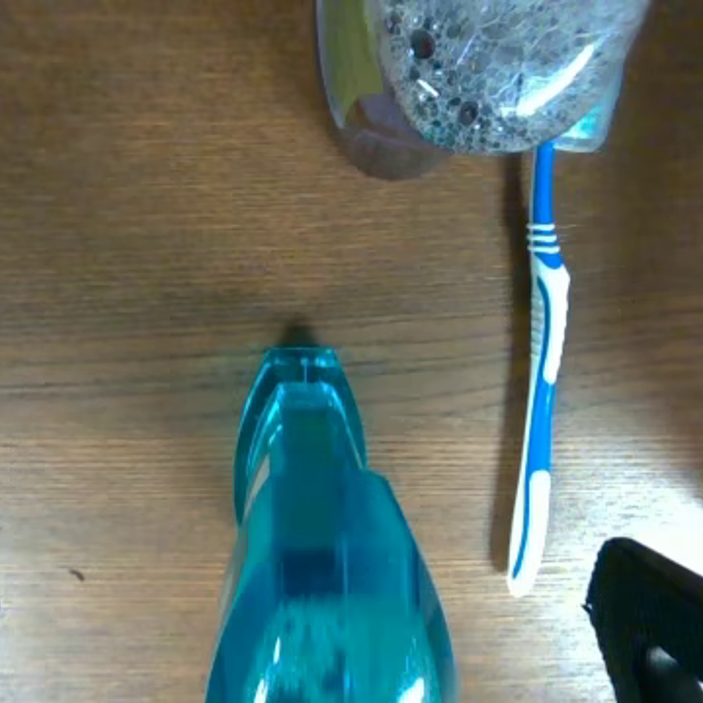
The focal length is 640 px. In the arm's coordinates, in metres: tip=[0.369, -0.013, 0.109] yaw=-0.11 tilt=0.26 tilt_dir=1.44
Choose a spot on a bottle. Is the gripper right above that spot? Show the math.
Bottle: at (330, 635)
Going straight down, the gripper lands at: (290, 576)
Gap right in the picture ≈ 0.005 m
Gap up in the picture ≈ 0.000 m
Picture right, in the arm's axes = (cos(yaw), sin(yaw)) = (cos(-0.11), sin(-0.11)) = (0.994, -0.110)
Picture up, in the arm's axes = (-sin(yaw), cos(yaw)) = (0.110, 0.994)
Move = gap right × picture right + gap up × picture up = 0.005 × (0.994, -0.110) + 0.000 × (0.110, 0.994) = (0.005, -0.001) m
Target = tip + move = (0.369, -0.013) + (0.005, -0.001) = (0.374, -0.014) m
Distance to move = √(0.005² + (-0.001)²) = 0.005 m
Lined up (within 0.02 m)? 0.005 < 0.02, so yes
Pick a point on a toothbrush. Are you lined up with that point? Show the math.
Toothbrush: at (549, 303)
Going straight down, the gripper lands at: (290, 576)
Gap right in the picture ≈ 0.080 m
Gap up in the picture ≈ 0.029 m
Picture right, in the arm's axes = (cos(yaw), sin(yaw)) = (cos(-0.11), sin(-0.11)) = (0.994, -0.110)
Picture up, in the arm's axes = (-sin(yaw), cos(yaw)) = (0.110, 0.994)
Move = gap right × picture right + gap up × picture up = 0.080 × (0.994, -0.110) + 0.029 × (0.110, 0.994) = (0.083, 0.020) m
Target = tip + move = (0.369, -0.013) + (0.083, 0.020) = (0.452, 0.007) m
Distance to move = √(0.083² + 0.020²) = 0.085 m
Lined up (within 0.02 m)? 0.085 ≥ 0.02, so no
